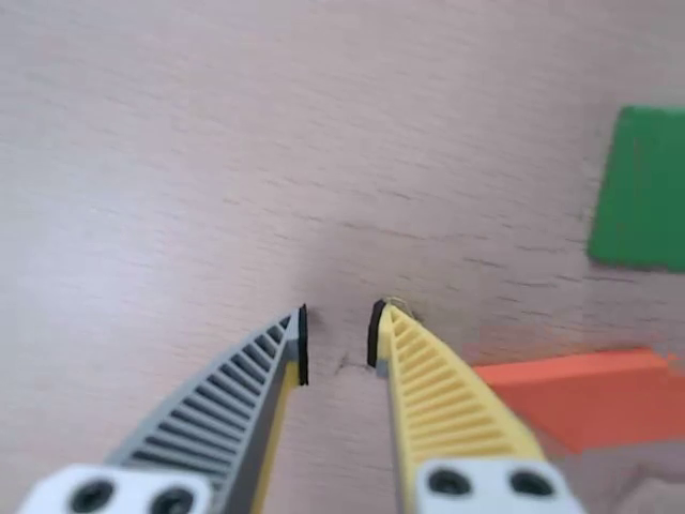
Tell me if the orange parallelogram @ (583,391) is nearer to the camera than 0.2 m.
Answer:
Yes
Estimate depth: the surface at (450,397). Use a full sentence.
Answer:
The depth at the surface at (450,397) is 0.093 m.
How much distance separates the camera from the green square @ (642,187)? Use a full sentence.
Answer:
Seen from the camera, the green square @ (642,187) lies at a depth of 0.110 m.
Range to the surface at (250,224)? Use a full sentence.
Answer:
From the viewpoint of this photo, the surface at (250,224) is 0.115 m away.
The surface at (149,443) is it farther from camera than the surface at (640,352)?
Answer:
No
Under 0.05 m from the camera, the surface at (490,320)?
Answer:
No
I want to know how far the surface at (231,44) is from the camera. Use a full sentence.
Answer:
By my estimate, the surface at (231,44) is 0.103 m from the camera.
